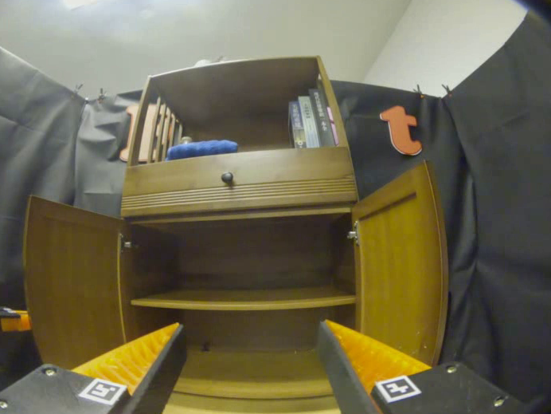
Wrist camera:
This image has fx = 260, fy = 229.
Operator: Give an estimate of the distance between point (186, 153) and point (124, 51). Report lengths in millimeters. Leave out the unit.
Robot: 2126
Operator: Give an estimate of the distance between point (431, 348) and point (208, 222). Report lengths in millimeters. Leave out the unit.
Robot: 514
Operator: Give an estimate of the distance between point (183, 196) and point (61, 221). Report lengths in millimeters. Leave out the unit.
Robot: 273
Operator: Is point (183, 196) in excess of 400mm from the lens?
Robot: yes
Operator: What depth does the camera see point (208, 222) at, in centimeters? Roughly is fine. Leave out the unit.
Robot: 57
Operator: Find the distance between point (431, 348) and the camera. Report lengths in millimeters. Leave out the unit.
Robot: 215
